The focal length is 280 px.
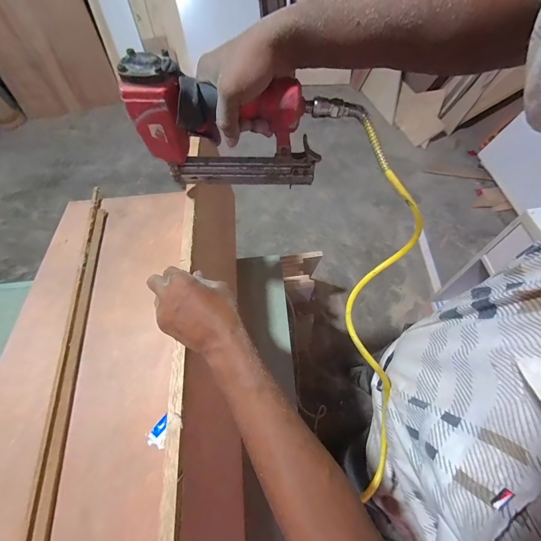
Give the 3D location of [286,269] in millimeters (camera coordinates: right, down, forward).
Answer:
(60, -2, 1072)

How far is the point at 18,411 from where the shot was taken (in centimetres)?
56.9

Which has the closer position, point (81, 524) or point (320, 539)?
point (320, 539)

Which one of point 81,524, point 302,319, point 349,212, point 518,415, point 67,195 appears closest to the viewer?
point 518,415

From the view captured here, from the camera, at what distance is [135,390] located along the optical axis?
1.835 feet

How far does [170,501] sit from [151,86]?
1.351 feet

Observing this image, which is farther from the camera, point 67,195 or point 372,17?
point 67,195

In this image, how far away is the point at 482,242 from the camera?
1636mm

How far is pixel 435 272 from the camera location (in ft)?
5.057

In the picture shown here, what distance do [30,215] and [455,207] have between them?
119.46 inches

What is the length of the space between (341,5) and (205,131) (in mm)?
185

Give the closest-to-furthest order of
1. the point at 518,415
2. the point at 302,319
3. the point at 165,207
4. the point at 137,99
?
the point at 518,415 < the point at 137,99 < the point at 165,207 < the point at 302,319

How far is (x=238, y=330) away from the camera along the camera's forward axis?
0.310 m

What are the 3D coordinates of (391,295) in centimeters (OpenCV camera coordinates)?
(64.9, 13.2, 151.9)

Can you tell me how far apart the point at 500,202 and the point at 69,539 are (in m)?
2.364

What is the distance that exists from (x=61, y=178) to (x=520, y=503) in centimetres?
281.7

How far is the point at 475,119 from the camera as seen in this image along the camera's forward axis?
6.510 feet

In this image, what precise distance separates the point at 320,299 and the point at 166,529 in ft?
4.353

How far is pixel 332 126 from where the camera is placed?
2128 millimetres

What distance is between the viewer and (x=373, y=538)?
0.772 feet

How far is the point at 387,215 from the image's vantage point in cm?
182.0

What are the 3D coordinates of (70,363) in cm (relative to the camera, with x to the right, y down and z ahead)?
(-41.6, 19.3, 58.7)

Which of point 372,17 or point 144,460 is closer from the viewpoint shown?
point 372,17
